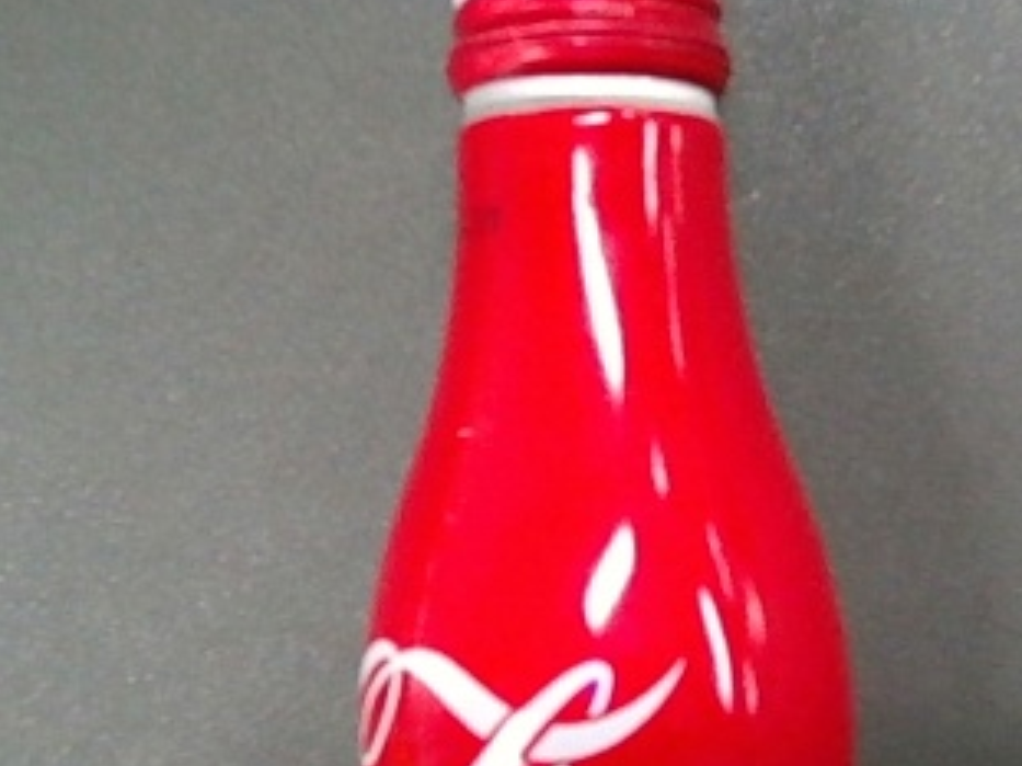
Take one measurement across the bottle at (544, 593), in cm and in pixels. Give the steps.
Physical size ≈ 4.4 cm
Endpoints: (379, 593), (833, 593)
Size in pixels = 833 − 379 = 454 px
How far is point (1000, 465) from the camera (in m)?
0.16
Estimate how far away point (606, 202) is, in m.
0.12
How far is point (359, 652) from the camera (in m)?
0.17
